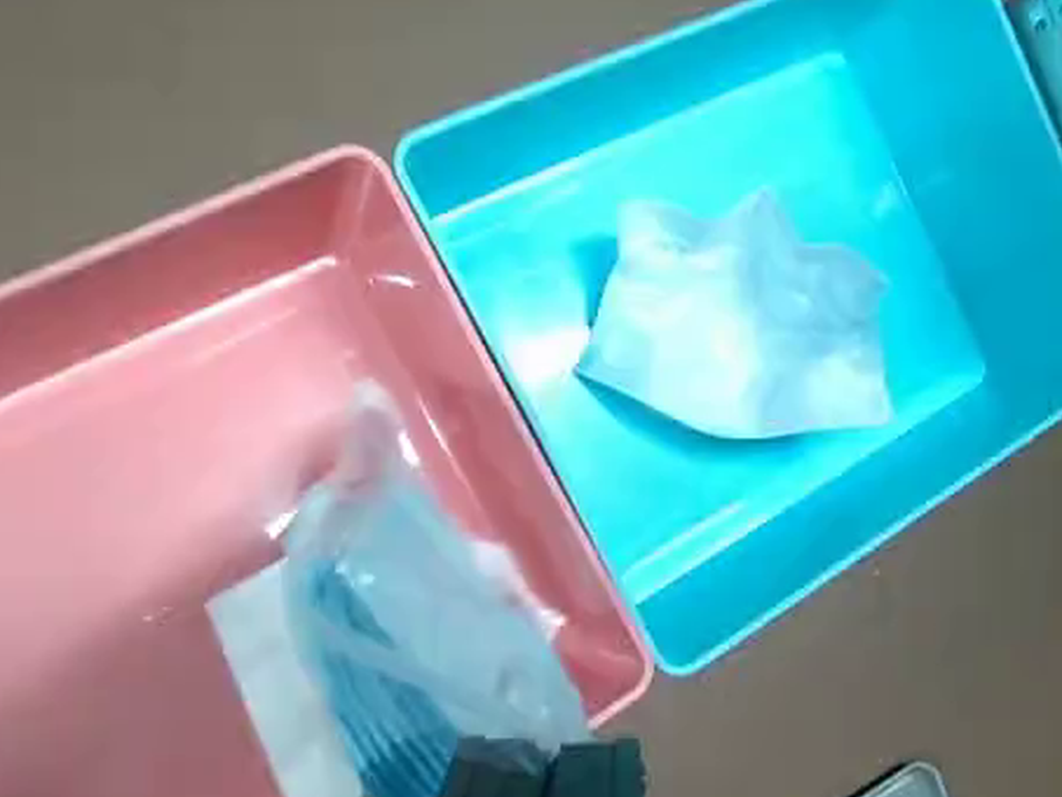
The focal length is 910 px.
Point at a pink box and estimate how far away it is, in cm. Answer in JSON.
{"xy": [85, 446], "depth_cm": 39.3}
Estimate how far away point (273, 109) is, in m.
0.43
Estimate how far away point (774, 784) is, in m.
0.51
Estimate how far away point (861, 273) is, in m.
0.44
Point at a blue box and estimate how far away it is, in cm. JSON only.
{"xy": [866, 90], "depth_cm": 53.8}
